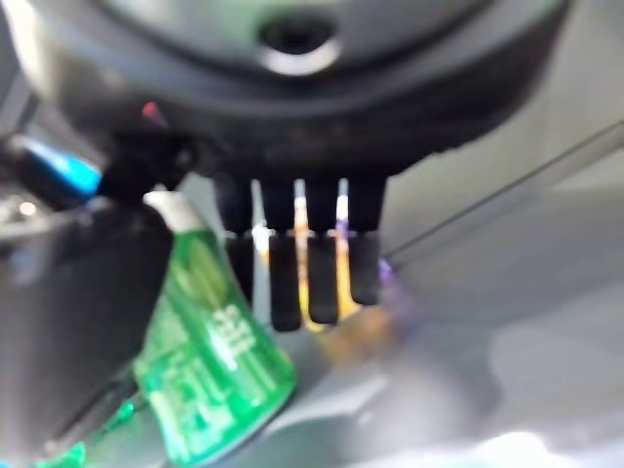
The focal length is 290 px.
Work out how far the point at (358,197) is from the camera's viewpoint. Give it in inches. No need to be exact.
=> approximately 4 inches
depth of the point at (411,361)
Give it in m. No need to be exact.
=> approximately 0.10 metres
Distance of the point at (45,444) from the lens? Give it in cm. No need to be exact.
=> approximately 6 centimetres
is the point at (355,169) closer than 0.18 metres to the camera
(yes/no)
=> yes
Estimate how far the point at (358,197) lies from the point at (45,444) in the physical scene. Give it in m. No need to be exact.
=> approximately 0.10 metres
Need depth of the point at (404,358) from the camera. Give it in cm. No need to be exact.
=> approximately 11 centimetres
